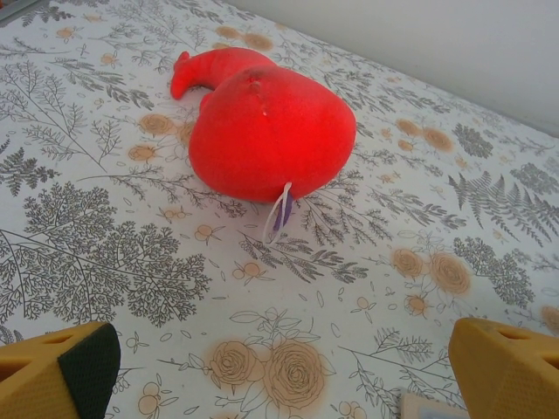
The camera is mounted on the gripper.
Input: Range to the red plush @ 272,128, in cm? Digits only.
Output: 22.2
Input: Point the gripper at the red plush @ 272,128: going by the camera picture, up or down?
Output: up
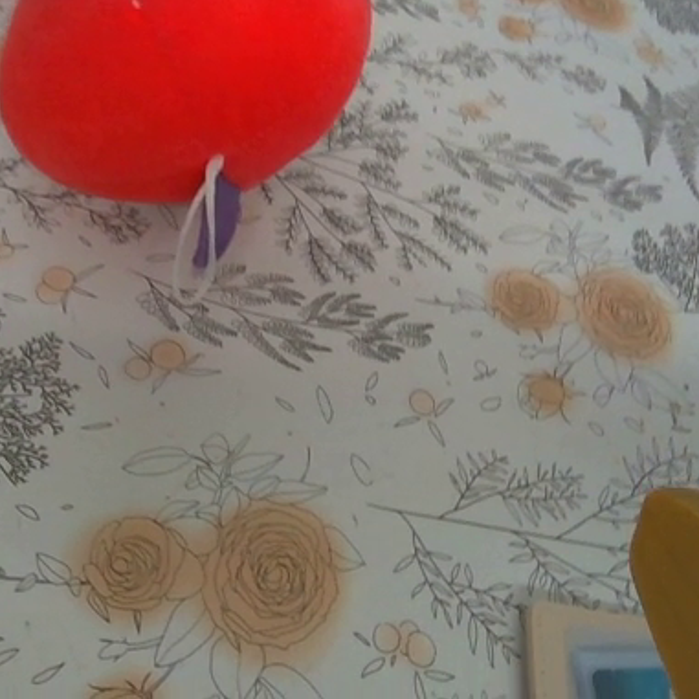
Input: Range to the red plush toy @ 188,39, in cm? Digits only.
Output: 20.0
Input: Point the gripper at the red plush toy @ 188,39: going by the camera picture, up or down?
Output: up
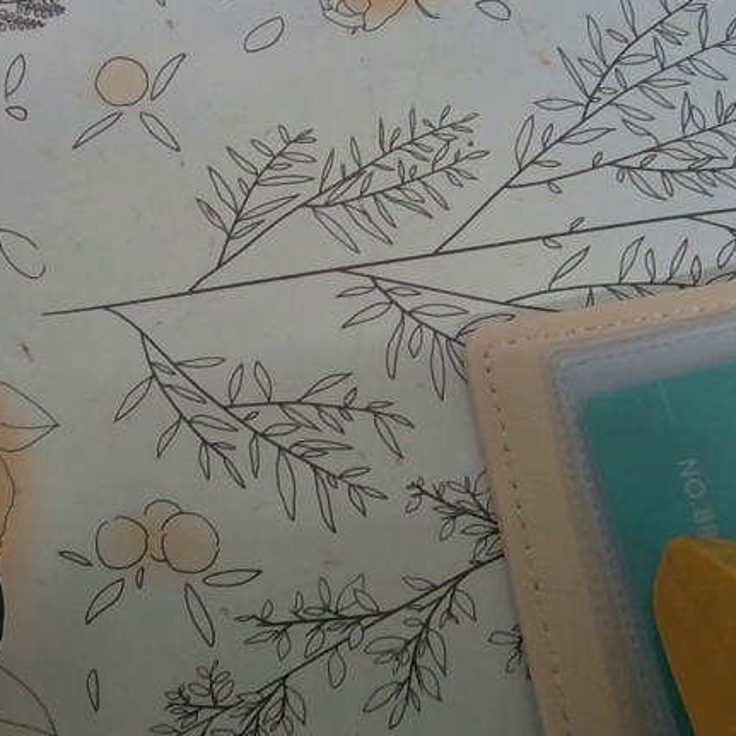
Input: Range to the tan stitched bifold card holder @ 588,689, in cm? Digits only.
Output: 9.9
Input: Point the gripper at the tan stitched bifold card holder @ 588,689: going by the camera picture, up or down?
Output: down
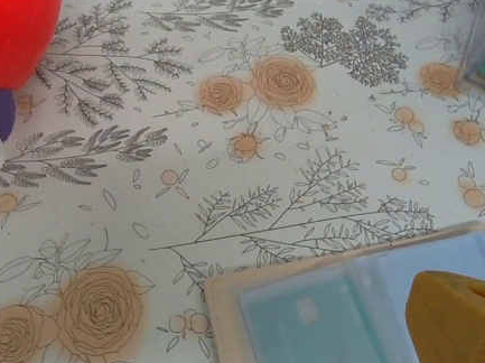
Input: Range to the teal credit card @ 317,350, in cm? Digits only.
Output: 20.7
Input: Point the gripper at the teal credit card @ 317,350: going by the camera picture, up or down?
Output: down
